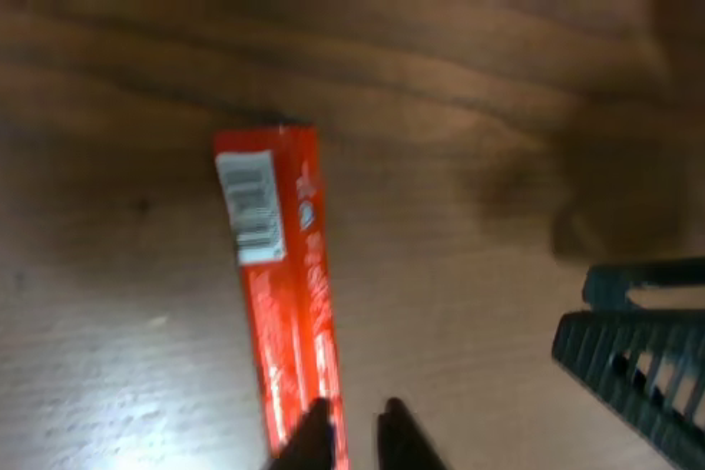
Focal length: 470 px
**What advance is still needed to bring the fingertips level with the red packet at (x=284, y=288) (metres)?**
0.056 metres

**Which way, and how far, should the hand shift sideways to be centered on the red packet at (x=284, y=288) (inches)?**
0.8 inches to the left

